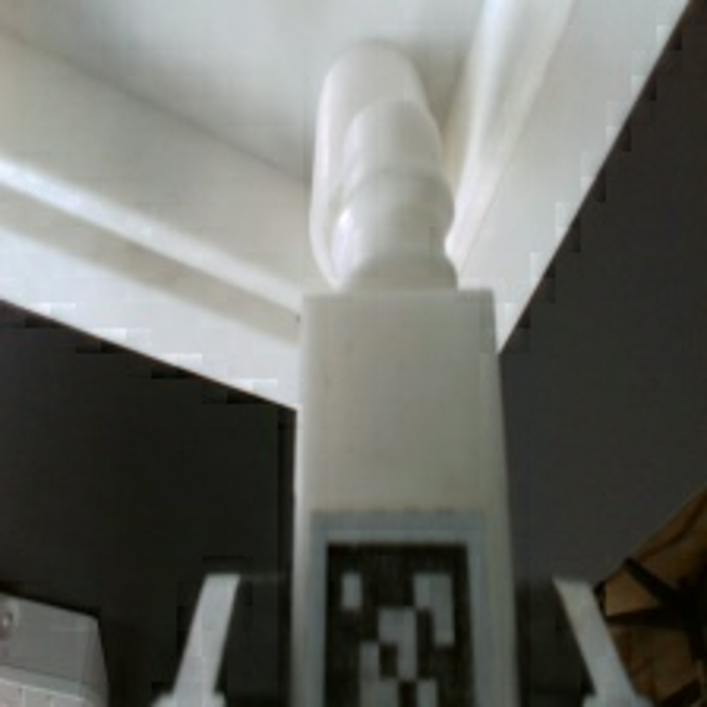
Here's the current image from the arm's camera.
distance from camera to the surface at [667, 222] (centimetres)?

16.6 centimetres

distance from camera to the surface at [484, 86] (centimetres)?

12.5 centimetres

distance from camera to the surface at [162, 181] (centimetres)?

14.4 centimetres

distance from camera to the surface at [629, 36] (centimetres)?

10.4 centimetres

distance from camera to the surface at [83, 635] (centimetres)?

35.6 centimetres

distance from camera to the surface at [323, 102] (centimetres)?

13.9 centimetres

